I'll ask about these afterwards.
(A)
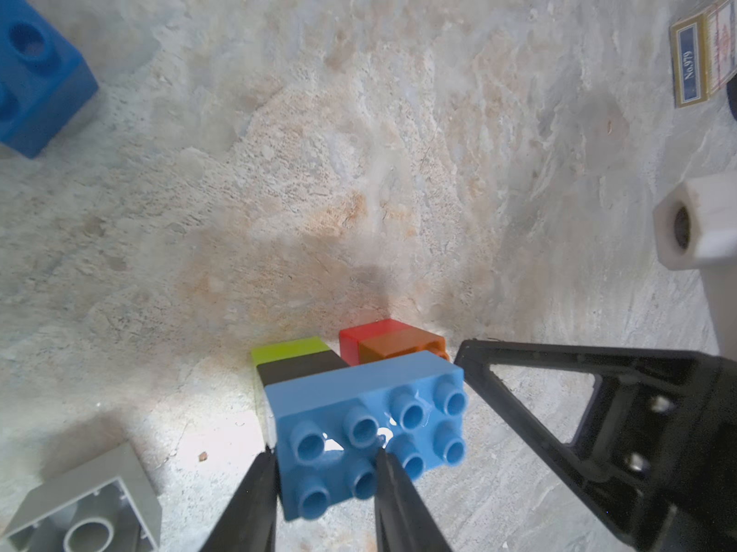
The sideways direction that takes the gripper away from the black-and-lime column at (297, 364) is right.
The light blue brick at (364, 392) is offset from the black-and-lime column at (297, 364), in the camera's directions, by 2.1 cm to the right, 0.1 cm down and 2.7 cm back.
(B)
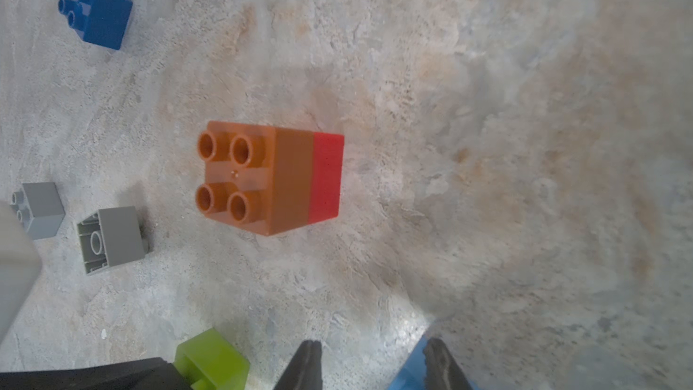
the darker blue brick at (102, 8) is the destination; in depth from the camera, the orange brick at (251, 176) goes farther
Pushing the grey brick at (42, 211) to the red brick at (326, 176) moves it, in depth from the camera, closer
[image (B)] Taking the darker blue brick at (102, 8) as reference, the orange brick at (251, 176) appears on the right side in the photo.
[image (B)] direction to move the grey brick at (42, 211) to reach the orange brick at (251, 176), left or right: right
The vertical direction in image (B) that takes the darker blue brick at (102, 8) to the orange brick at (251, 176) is down.
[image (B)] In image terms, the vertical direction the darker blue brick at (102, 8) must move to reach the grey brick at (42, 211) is down.
